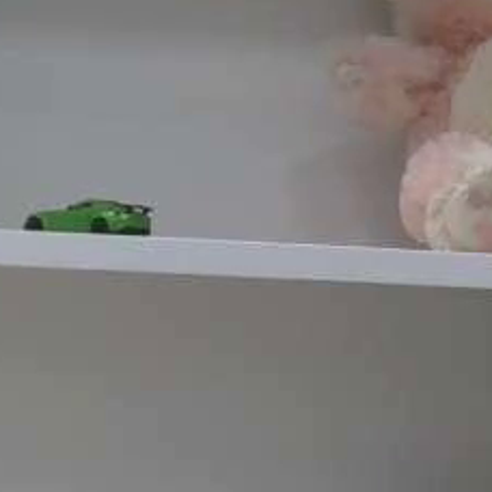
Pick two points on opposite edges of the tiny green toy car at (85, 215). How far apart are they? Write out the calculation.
True size: about 7.5 cm
Edges: (31, 214), (150, 218)
Size in the image = sqrt((150 - 31)^2 + (218 - 214)^2) = 119 px
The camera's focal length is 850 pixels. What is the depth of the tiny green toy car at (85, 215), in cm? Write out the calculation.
Distance = focal length * true size / size in the image = 850 * 7.5 / 119 = 53.6 cm
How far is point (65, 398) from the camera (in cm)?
67.2
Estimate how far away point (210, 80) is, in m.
0.658
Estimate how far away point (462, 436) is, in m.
0.686
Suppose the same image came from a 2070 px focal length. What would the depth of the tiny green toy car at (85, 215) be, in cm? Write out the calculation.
Distance = focal length * true size / size in the image = 2070 * 7.5 / 119 = 130.5 cm
